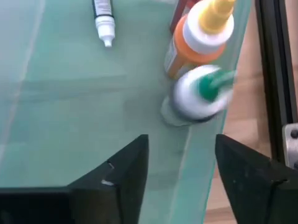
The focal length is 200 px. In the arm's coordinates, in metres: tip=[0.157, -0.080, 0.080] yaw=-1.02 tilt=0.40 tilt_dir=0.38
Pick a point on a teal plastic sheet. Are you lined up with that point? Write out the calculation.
Teal plastic sheet: at (62, 112)
Where the gripper would land: (170, 132)
Offset right in the image ≈ -0.105 m
Offset up in the image ≈ 0.020 m
Image right, in the arm's axes = (cos(yaw), sin(yaw)) = (cos(-1.02), sin(-1.02)) = (0.523, -0.852)
Image up, in the arm's axes = (-sin(yaw), cos(yaw)) = (0.852, 0.523)
Move = offset right × image right + offset up × image up = -0.105 × (0.523, -0.852) + 0.020 × (0.852, 0.523) = (-0.038, 0.100) m
Target = tip + move = (0.157, -0.080) + (-0.038, 0.100) = (0.119, 0.020) m
Distance to move = √((-0.038)² + 0.100²) = 0.107 m
Lined up (within 0.02 m)? 0.107 ≥ 0.02, so no
